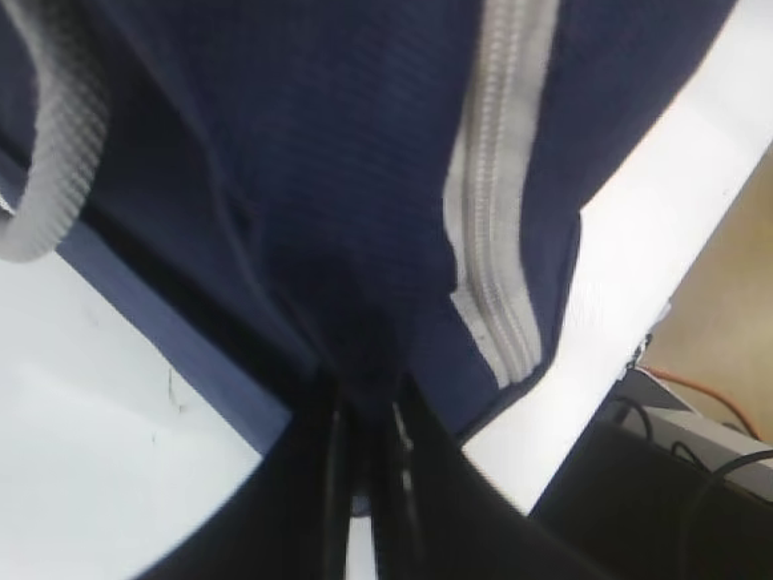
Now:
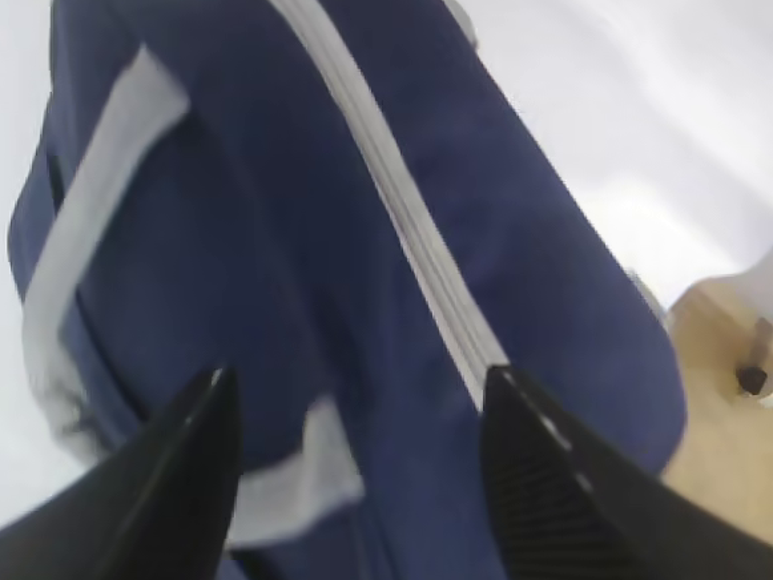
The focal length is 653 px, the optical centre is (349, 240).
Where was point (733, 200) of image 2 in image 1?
out of view
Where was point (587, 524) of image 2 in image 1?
on the gripper
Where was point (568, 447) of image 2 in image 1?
on the gripper
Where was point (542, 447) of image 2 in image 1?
on the gripper
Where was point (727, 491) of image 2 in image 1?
out of view
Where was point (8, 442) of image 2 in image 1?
[33, 435]
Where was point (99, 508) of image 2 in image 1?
on the gripper
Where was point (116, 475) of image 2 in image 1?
on the gripper
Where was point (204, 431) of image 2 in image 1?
on the gripper
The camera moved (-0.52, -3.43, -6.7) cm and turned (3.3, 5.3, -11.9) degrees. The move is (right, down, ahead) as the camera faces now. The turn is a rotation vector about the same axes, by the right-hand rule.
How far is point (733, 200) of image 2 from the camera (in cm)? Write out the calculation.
Same point in image 1: out of view, so can't triangulate
Depth: about 46.7 cm
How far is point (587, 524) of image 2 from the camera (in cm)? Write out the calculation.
Same point in image 1: it moves with the camera, so can't triangulate
Depth: about 7.4 cm
